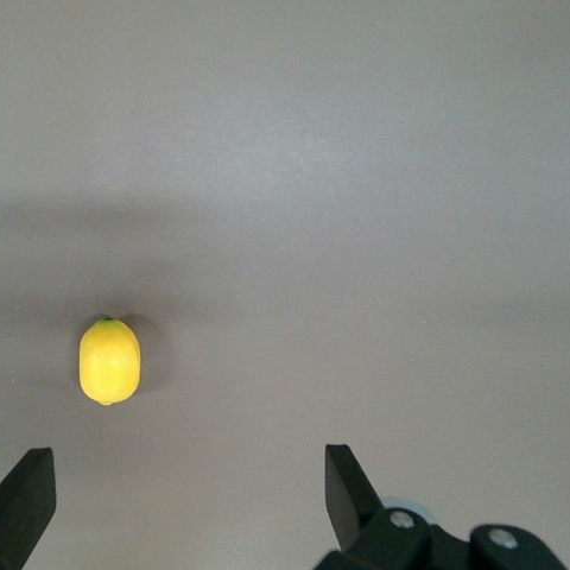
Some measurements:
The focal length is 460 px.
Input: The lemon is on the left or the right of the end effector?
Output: left
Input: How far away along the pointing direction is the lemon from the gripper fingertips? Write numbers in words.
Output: eleven inches
